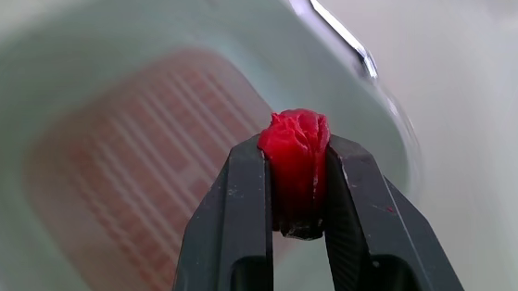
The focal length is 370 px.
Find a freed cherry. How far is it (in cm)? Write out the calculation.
Position in the image: (294, 139)
Edges: (287, 236), (296, 110)
Size in the image = sqrt((296 - 287)**2 + (236 - 110)**2) = 126 px
Physical size ~ 2.9 cm
Distance from the camera = focal length * physical size / size in the image = 370 * 2.9 / 126 = 8.5 cm
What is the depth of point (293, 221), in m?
0.082
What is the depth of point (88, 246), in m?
0.170
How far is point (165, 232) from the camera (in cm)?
17.9
